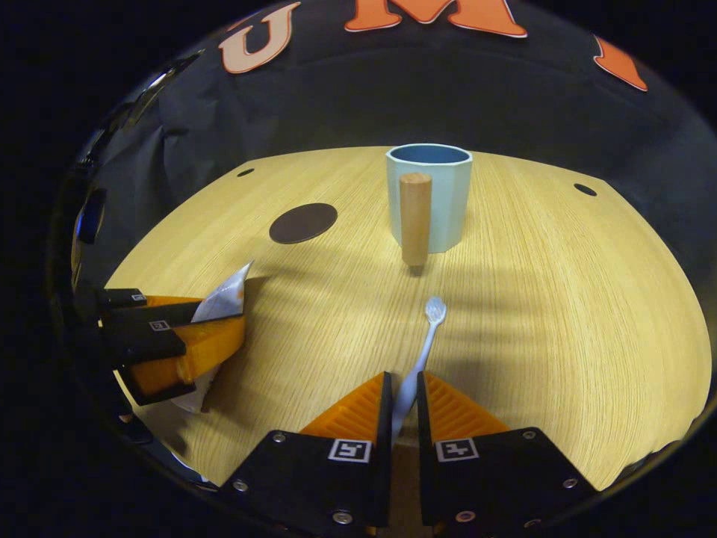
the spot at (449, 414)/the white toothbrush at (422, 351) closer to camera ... The spot at (449, 414).
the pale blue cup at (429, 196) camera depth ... 148 mm.
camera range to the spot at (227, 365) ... 172 mm.
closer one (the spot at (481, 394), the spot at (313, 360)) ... The spot at (481, 394).
